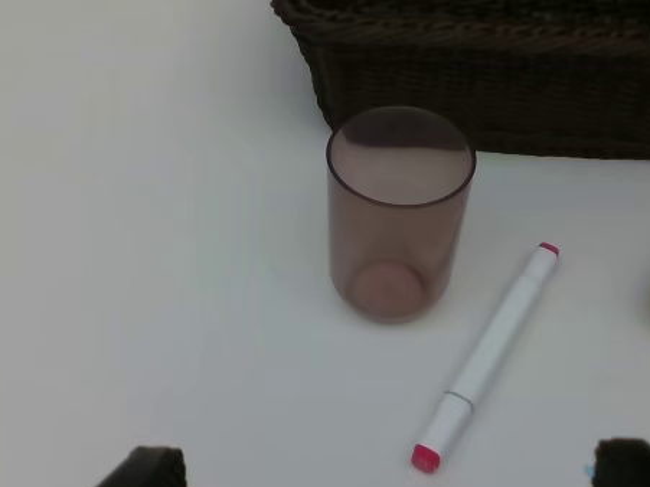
Operator: How far does the surface at (x=36, y=248) sit from the surface at (x=177, y=218)?
Robot: approx. 0.080 m
Operator: Report the depth difference of the surface at (x=519, y=54) with respect to the surface at (x=574, y=480).
Robot: approx. 0.069 m
Operator: Give me the range from the camera to the surface at (x=448, y=275).
Robot: approx. 0.478 m
Operator: What depth does the camera see the surface at (x=36, y=248) at?
Robot: approx. 0.508 m
Operator: Can you tell how far the surface at (x=177, y=218) is from the camera?
Robot: approx. 0.526 m
Operator: Less than 0.9 m from the camera: is that where the surface at (x=320, y=427) is? True or false?
Robot: true
Operator: Range to the surface at (x=190, y=326)?
Robot: approx. 0.474 m
Operator: Measure how far the surface at (x=448, y=275) and the surface at (x=574, y=480) are from each other.
Robot: approx. 0.126 m
